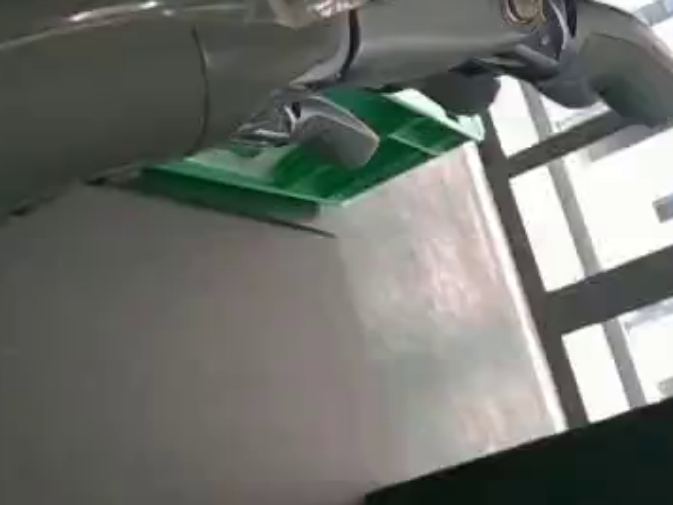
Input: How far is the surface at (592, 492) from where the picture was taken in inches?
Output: The surface at (592, 492) is at a depth of 13.1 inches.
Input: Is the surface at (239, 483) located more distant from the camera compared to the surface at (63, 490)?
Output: Yes
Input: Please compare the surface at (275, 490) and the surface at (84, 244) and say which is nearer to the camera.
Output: When the surface at (275, 490) and the surface at (84, 244) are compared by distance to the camera, the closer is the surface at (84, 244).
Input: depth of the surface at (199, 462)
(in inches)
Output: The surface at (199, 462) lies at roughly 12.5 inches from the camera.
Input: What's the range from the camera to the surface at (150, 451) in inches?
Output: The surface at (150, 451) appears at a camera distance of 11.7 inches.
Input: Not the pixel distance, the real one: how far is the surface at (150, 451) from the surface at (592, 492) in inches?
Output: The direct distance between the surface at (150, 451) and the surface at (592, 492) works out to 7.1 inches.
